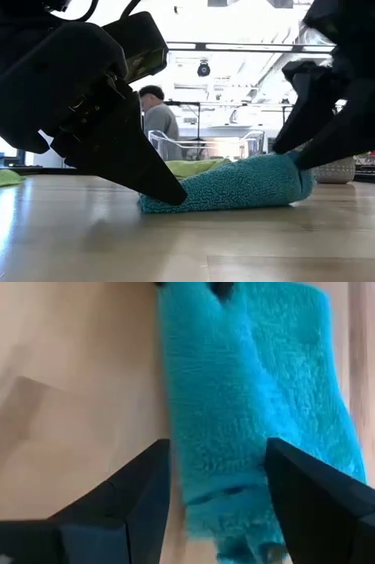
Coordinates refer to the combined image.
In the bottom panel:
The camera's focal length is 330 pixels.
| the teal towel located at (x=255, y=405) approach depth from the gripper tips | 2.4 cm |
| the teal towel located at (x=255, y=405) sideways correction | 1.6 cm to the right |
